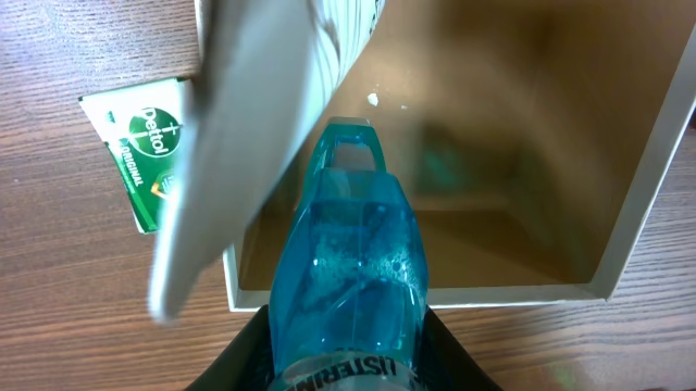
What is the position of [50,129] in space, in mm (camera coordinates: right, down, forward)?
(-186, -42, 218)

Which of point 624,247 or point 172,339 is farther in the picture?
point 172,339

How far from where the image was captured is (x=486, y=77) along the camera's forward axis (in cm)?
22.6

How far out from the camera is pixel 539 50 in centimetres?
22.1

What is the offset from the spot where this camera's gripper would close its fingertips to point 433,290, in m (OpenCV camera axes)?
(0.045, 0.015, 0.088)

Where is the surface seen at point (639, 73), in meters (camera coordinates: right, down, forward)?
(0.130, -0.055, 0.155)

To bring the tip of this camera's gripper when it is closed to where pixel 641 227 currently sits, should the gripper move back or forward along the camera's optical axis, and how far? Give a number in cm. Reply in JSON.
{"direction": "forward", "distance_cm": 6.0}

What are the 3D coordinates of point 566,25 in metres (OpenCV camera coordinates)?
(0.127, -0.100, 0.203)

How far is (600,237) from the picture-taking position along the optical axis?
6.89 inches

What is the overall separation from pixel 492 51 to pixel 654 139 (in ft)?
0.347

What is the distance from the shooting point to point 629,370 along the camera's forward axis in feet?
1.162

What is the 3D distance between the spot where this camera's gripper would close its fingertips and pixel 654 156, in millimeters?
149

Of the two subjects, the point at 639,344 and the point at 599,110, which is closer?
the point at 599,110

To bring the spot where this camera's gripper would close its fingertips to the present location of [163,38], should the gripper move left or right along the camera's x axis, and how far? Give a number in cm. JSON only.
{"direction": "left", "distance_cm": 10.6}

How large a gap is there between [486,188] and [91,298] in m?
0.310

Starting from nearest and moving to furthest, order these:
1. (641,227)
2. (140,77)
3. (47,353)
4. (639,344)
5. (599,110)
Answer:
(641,227)
(599,110)
(140,77)
(47,353)
(639,344)

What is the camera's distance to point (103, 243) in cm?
25.2

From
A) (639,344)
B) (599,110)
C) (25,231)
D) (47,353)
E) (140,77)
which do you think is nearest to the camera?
(599,110)

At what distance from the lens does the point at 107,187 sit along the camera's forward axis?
0.772ft

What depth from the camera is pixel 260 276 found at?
6.63 inches

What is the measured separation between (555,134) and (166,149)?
0.229 metres

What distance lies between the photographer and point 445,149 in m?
0.243

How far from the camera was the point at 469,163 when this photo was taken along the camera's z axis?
0.814 feet

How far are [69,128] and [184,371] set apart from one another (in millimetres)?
217

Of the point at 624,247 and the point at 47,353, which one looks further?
the point at 47,353

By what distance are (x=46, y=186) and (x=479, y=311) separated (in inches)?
13.40

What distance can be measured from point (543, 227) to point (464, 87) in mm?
103
